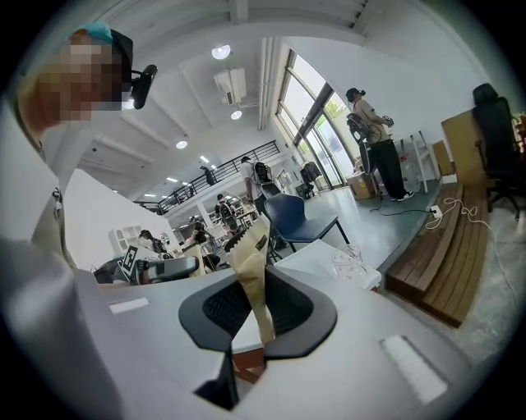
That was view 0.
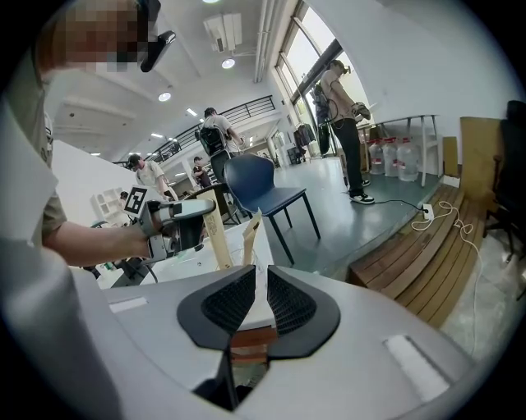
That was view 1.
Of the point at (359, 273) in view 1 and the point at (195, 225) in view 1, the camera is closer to the point at (195, 225) in view 1.
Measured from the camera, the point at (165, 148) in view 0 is 532cm away.
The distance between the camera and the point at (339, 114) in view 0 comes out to 239cm.
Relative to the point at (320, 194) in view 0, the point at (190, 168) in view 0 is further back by 219cm.
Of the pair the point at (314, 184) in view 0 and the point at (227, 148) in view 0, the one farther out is the point at (227, 148) in view 0.
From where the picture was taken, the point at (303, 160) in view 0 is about 516cm away.
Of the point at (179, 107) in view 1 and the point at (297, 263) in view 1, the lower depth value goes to the point at (297, 263) in view 1.
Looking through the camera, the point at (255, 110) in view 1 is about 495cm away.
